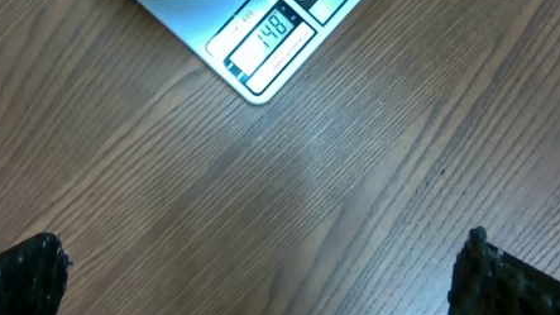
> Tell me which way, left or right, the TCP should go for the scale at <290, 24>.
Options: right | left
right
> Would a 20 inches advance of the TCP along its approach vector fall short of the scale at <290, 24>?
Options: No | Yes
No
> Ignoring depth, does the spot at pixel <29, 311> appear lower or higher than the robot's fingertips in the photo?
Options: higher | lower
lower
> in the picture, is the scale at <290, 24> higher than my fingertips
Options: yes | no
yes
